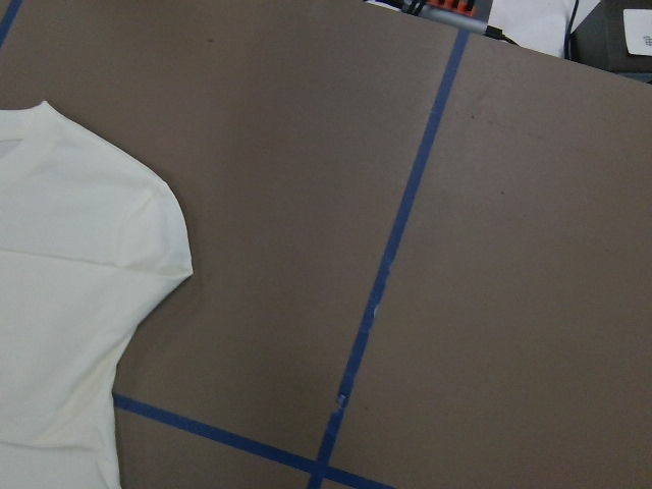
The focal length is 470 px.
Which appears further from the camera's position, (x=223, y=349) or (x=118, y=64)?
(x=118, y=64)

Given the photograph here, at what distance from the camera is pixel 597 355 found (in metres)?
0.38

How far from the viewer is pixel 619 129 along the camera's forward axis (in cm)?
41.0

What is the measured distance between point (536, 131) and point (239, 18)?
0.28 m

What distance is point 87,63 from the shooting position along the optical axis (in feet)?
1.39

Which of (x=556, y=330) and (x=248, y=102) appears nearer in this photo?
(x=556, y=330)

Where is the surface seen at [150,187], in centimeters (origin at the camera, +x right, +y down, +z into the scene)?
(-15.2, -4.7, 40.4)

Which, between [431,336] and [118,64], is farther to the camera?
[118,64]

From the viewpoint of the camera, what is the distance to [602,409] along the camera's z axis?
0.38 metres

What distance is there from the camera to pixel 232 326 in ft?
1.28

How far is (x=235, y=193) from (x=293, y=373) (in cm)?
16.0

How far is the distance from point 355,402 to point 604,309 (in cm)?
22.0

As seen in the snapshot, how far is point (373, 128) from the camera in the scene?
0.41m

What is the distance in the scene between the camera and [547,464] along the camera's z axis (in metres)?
0.37

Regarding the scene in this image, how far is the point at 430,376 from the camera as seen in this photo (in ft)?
1.26

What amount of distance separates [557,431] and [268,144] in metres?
0.34

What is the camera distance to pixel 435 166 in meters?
0.41

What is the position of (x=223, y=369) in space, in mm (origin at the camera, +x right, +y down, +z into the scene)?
(-85, 104, 386)

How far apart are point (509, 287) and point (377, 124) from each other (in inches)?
7.04

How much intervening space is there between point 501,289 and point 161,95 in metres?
0.34

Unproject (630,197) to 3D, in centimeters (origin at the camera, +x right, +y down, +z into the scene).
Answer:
(25.9, -3.9, 40.2)
